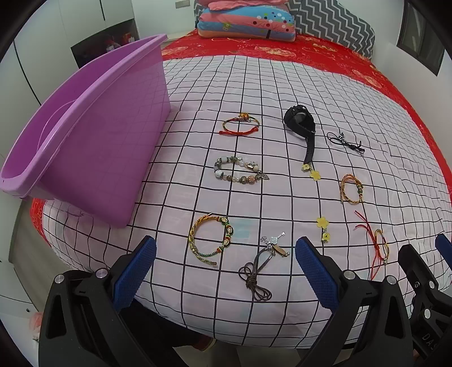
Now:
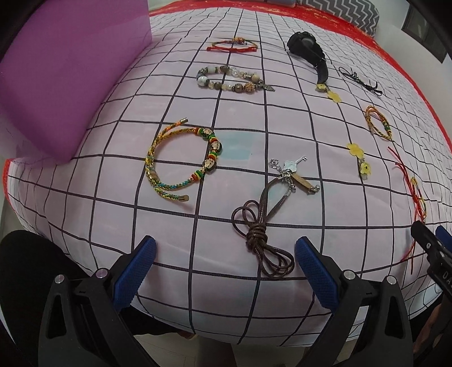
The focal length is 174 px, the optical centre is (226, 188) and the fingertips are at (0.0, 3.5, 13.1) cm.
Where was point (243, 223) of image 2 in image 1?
[244, 273]
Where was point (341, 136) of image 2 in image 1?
[313, 213]
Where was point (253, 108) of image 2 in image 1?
[253, 198]
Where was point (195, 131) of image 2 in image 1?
[217, 219]
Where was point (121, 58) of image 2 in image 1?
[151, 139]
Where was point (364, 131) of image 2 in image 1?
[334, 203]
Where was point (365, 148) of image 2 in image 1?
[332, 218]
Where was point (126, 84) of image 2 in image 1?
[160, 166]
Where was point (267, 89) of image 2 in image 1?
[263, 178]
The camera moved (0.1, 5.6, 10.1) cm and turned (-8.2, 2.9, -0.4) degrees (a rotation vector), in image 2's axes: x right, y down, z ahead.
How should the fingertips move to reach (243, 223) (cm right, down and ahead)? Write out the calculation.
Match in image 1: (244, 273)
Lens distortion: too large to triangulate
Depth ≈ 11.6 cm
Right of the camera = (x - centre x) * depth / focal length = (243 - 226) * 11.6 / 174 = 1.1 cm
Down from the camera = (y - centre y) * depth / focal length = (223 - 188) * 11.6 / 174 = 2.3 cm
From the fingertips = (right, down, depth) - fingertips = (1.1, 2.3, 11.6) - (0.0, 3.5, 13.1) = (1.1, -1.2, -1.5) cm
Between the fingers? maybe
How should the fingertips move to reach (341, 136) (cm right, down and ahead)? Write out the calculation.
Match in image 1: (313, 213)
Lens distortion: too large to triangulate
Depth ≈ 14.3 cm
Right of the camera ≈ 11.7 cm
Down from the camera ≈ -5.4 cm
From the fingertips = (right, down, depth) - fingertips = (11.7, -5.4, 14.3) - (0.0, 3.5, 13.1) = (11.7, -8.9, 1.2) cm
Between the fingers? no
